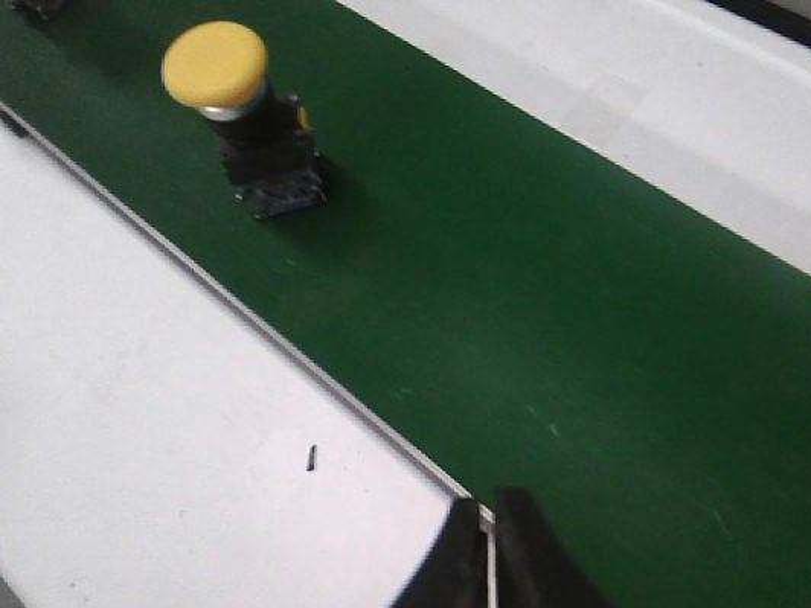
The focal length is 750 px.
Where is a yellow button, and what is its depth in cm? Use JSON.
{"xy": [215, 67], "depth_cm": 26.4}
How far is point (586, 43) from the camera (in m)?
0.45
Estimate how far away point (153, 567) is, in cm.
34.3
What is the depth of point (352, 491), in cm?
34.9
